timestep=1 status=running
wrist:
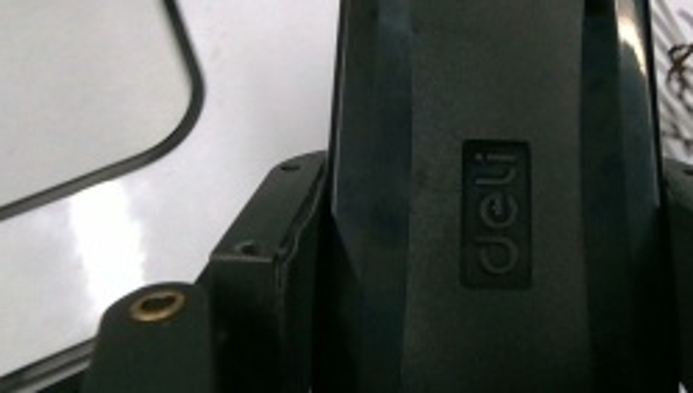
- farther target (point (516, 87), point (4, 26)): Point (4, 26).
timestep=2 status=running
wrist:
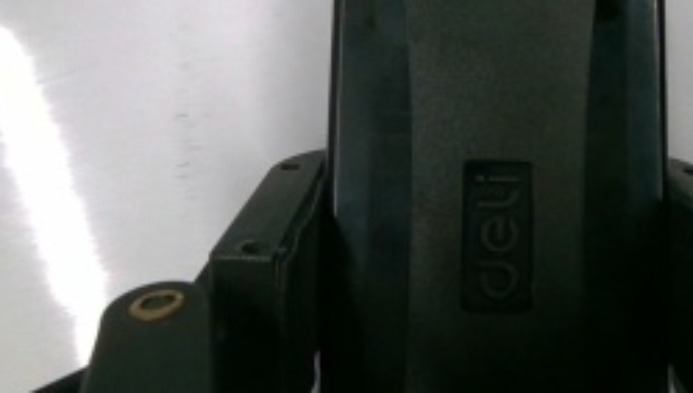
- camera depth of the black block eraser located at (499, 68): 7.5 cm.
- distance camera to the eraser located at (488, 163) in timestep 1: 7.5 cm.
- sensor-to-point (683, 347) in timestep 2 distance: 7.1 cm.
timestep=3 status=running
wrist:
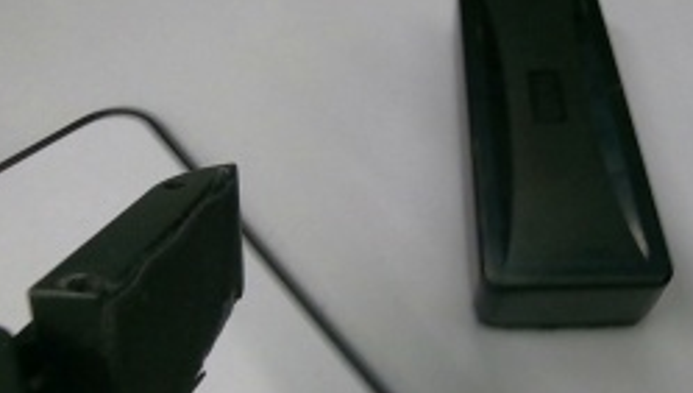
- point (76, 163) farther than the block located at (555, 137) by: 4.9 cm.
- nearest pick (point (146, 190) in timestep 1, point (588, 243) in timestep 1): Point (588, 243) in timestep 1.
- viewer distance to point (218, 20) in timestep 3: 24.9 cm.
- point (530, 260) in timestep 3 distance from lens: 14.8 cm.
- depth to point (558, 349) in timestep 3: 16.4 cm.
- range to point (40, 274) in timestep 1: 15.5 cm.
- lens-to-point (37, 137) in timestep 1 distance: 16.8 cm.
